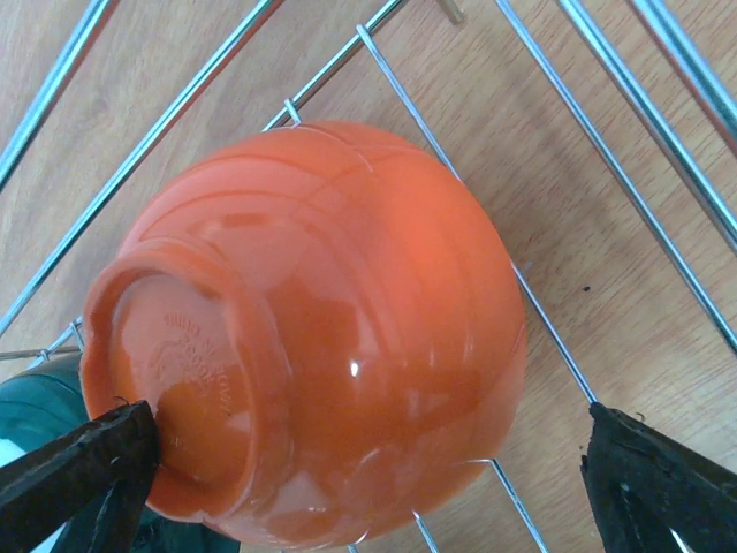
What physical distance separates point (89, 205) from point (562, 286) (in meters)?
0.217

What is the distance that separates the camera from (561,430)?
13.2 centimetres

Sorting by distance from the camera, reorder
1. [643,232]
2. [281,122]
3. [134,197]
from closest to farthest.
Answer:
[643,232], [281,122], [134,197]

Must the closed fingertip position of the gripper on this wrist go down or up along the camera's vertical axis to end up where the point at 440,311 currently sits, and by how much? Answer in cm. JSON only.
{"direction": "up", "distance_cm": 2.7}

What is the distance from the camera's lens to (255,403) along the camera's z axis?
0.073 metres

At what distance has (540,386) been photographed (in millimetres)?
134

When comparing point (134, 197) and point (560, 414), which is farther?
point (134, 197)

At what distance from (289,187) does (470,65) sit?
0.255 ft

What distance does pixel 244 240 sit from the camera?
0.264 ft

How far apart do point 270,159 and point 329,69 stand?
0.076 metres

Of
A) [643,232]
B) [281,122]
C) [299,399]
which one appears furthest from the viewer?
[281,122]

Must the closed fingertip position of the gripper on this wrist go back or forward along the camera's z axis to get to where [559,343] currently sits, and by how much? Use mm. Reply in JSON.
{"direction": "forward", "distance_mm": 33}

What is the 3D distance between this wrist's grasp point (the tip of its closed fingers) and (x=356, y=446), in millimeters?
16

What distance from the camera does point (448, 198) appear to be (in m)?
0.092

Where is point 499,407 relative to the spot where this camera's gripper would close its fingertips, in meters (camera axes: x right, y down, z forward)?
(0.029, -0.005, 0.003)

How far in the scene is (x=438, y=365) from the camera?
8.3 centimetres

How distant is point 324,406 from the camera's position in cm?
7.7

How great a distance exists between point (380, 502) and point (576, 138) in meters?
0.103

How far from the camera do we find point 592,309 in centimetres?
12.4

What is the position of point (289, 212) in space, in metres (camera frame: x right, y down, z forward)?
(-0.014, -0.011, 0.082)

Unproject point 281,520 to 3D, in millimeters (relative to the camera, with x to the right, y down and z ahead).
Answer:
(-16, 48, 86)

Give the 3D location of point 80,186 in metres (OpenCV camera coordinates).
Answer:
(-0.145, -0.044, 0.228)

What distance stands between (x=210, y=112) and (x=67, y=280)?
0.453ft

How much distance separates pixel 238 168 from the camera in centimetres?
9.2

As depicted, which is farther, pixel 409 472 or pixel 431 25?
pixel 431 25

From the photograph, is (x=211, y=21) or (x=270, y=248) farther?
(x=211, y=21)
